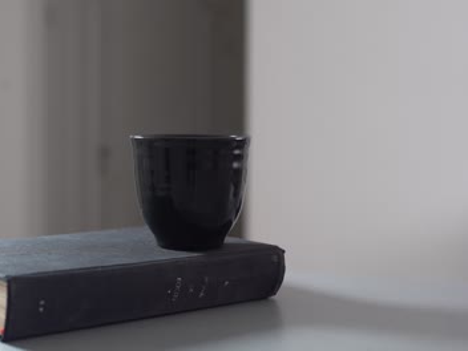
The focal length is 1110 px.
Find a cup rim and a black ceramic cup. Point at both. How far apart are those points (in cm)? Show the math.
Cup rim: pixel (190, 137), depth ~ 78.7 cm
Black ceramic cup: pixel (190, 186), depth ~ 79.2 cm
Difference across the image ~ 3.5 cm
Depth difference = 79.2 - 78.7 = 0.5 cm
Straight-line distance = sqrt(difference across the image**2 + depth difference**2) = sqrt(3.5**2 + 0.5**2) = 3.5 cm
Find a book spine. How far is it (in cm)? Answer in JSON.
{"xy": [138, 293], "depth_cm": 76.0}
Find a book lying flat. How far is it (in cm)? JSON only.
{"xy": [84, 281], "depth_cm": 73.2}
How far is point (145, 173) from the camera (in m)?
0.807
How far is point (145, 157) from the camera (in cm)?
80.4
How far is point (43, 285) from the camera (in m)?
0.712
